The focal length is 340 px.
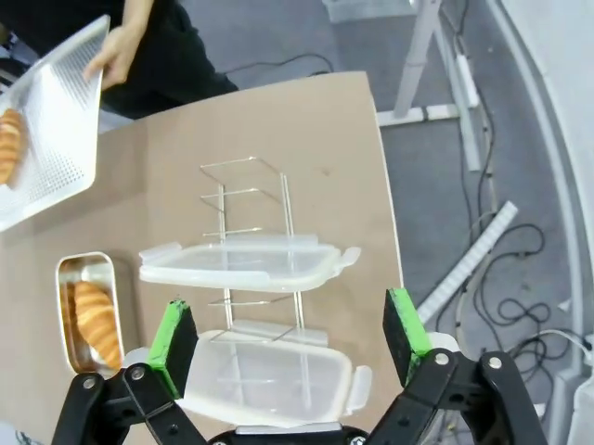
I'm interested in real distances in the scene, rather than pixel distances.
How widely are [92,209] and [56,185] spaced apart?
12.4 centimetres

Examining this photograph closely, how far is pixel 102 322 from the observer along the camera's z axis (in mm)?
419

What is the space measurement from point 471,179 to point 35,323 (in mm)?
1580

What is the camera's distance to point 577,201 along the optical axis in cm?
121.3

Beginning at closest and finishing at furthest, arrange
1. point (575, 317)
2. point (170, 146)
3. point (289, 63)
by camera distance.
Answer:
point (170, 146), point (575, 317), point (289, 63)

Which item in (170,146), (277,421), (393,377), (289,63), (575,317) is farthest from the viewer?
(289,63)

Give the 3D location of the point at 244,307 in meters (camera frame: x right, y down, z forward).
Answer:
(-0.073, 0.103, 0.425)

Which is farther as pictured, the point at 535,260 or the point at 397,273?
the point at 535,260

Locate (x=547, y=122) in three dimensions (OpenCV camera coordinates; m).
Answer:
(1.239, -0.530, 1.315)

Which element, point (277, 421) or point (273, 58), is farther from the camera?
point (273, 58)

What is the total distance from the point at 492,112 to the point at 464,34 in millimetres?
499

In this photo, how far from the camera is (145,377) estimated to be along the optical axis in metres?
0.085

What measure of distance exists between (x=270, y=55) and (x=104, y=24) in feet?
4.716

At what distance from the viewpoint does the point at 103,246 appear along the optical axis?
1.548 ft

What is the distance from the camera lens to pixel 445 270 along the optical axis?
1.305 m

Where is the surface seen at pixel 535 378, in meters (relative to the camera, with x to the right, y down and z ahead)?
(1.054, 0.676, 1.138)

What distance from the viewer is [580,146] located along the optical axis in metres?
1.121

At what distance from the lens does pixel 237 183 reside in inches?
17.87

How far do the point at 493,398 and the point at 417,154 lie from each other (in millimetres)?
1459

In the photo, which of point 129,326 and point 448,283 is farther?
point 448,283

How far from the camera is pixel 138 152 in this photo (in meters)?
0.487

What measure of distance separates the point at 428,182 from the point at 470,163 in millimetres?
228

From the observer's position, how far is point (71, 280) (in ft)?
1.494
